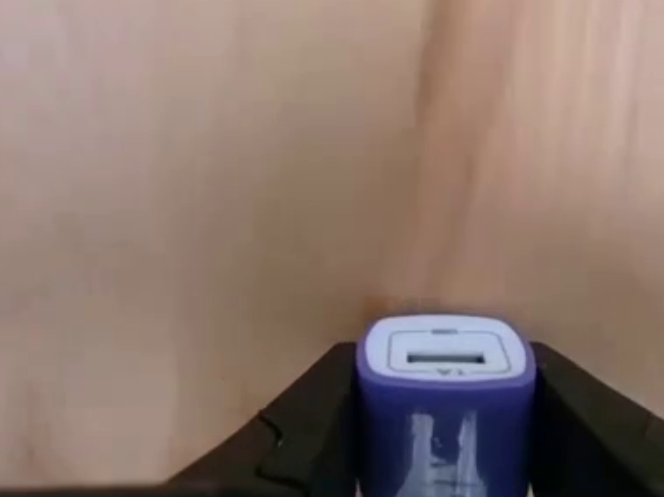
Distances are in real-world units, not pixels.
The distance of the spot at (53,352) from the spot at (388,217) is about 0.077 meters.
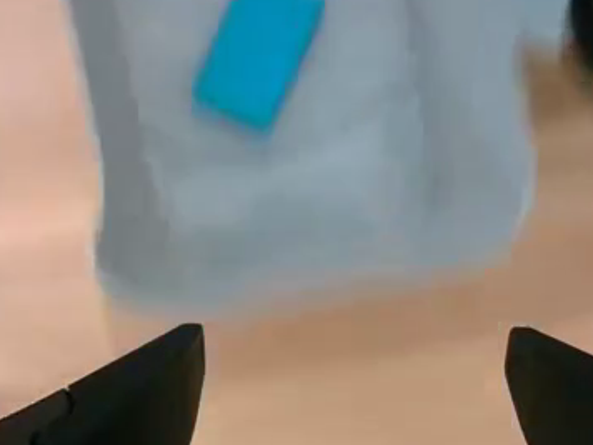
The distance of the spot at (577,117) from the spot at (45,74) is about 0.242 meters.
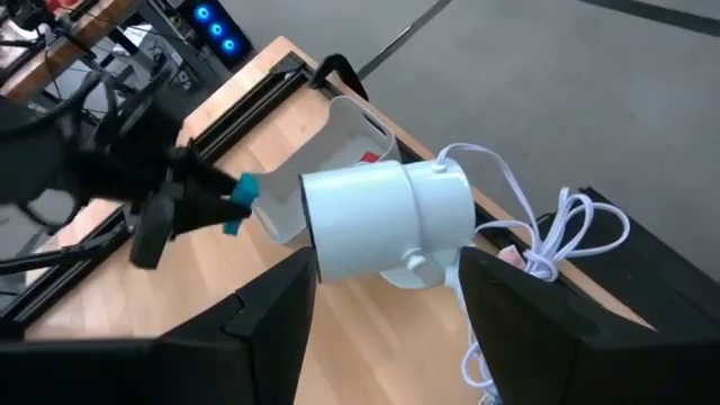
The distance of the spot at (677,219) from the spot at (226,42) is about 2.537 meters.
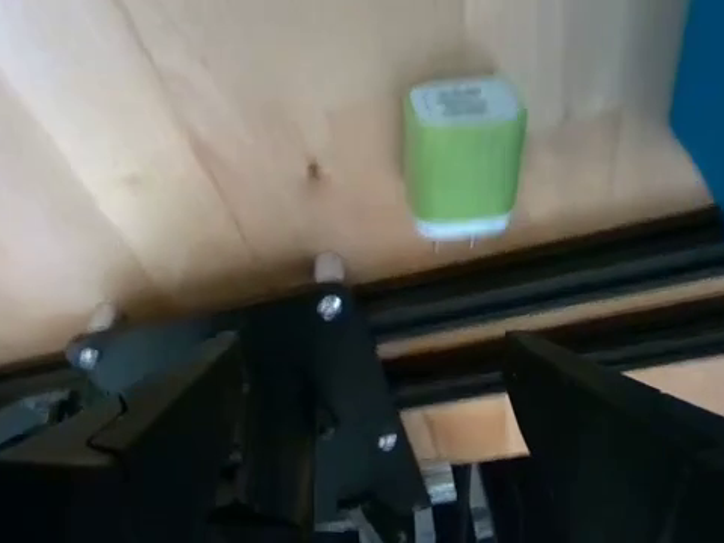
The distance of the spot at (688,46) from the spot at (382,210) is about 0.106 meters.
